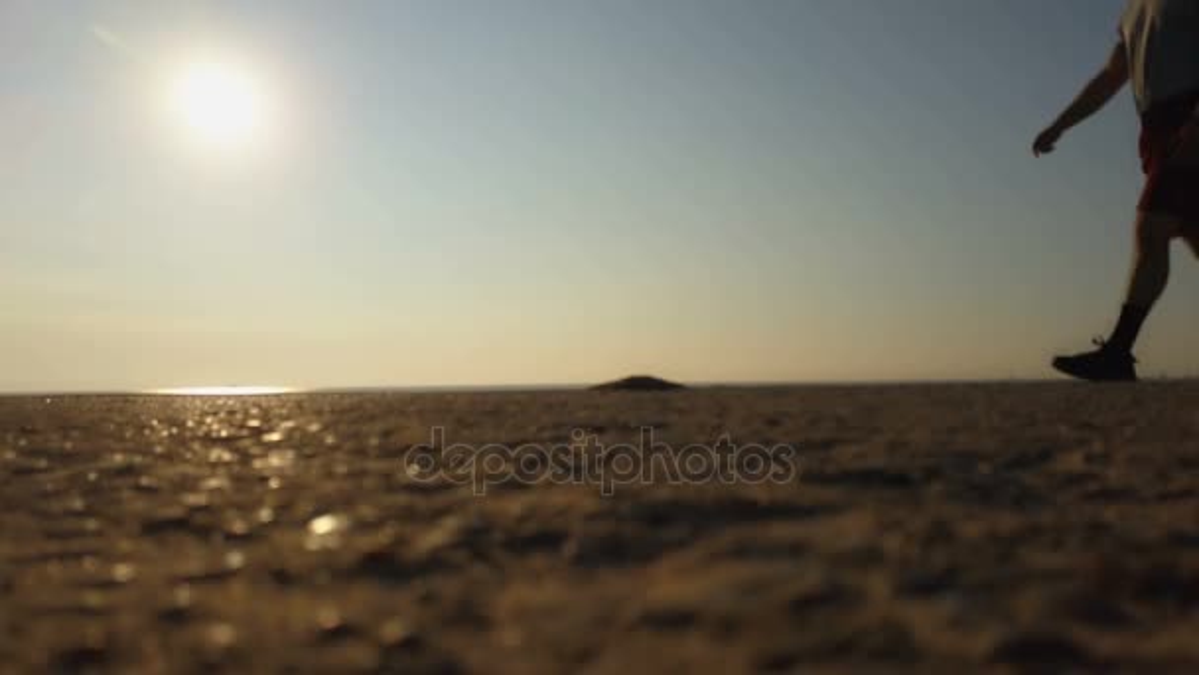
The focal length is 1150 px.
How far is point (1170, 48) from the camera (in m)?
4.222
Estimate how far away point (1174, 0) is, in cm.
422.2
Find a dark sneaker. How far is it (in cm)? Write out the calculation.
Location: (1099, 366)
Edge pixels: (1054, 364), (1134, 368)
Span in the image = √((1134 - 1054)² + (368 - 364)²) = 80 px
Actual span ≈ 31.2 cm
Distance = focal length × actual span / span in the image = 1150 × 31.2 / 80 = 448.5 cm
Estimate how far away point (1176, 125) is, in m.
4.248
